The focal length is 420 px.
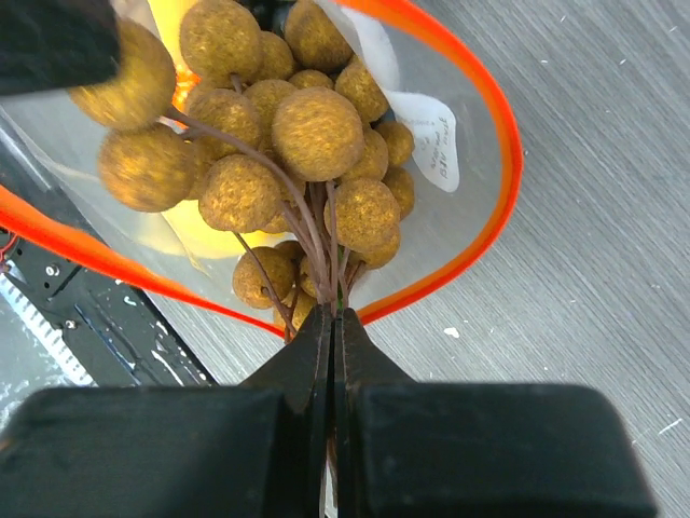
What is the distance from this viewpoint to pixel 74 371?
0.410m

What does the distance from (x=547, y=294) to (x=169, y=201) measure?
0.257 m

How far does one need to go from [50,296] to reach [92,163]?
0.454 feet

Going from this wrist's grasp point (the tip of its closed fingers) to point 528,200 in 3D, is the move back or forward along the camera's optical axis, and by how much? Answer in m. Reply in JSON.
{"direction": "forward", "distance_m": 0.125}

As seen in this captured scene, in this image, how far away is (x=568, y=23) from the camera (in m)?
0.249

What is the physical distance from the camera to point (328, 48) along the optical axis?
157 millimetres

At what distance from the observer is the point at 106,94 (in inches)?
3.28

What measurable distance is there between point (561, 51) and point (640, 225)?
0.385 feet

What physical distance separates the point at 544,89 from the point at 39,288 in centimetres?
45.3

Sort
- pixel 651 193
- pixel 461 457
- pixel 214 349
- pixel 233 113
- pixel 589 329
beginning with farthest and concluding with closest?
pixel 214 349 → pixel 589 329 → pixel 651 193 → pixel 233 113 → pixel 461 457

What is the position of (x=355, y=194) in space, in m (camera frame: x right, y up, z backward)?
(0.005, 0.023, -0.142)

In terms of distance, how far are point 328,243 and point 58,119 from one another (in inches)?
13.21

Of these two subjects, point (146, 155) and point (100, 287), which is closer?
point (146, 155)

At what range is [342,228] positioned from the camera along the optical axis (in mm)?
145

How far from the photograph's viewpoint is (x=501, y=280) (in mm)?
290

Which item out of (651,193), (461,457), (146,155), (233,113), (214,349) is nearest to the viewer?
(461,457)

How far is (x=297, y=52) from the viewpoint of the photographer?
16.1cm

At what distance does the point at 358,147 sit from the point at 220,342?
27.9 cm

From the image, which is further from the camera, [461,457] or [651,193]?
[651,193]

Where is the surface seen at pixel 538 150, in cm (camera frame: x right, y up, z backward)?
(12.7, 7.2, -26.7)

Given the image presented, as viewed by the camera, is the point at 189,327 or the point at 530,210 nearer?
the point at 530,210

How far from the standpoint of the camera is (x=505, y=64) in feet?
0.860

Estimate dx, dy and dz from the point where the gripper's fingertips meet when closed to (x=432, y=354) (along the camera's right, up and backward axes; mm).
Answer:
(72, -49, -164)

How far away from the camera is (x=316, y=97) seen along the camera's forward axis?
0.394 ft

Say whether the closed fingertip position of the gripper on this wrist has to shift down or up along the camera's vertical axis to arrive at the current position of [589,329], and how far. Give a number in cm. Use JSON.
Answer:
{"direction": "down", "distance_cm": 2.6}

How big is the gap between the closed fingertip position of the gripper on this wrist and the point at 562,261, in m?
0.197

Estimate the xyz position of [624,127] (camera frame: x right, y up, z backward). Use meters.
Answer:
(0.172, 0.082, -0.253)
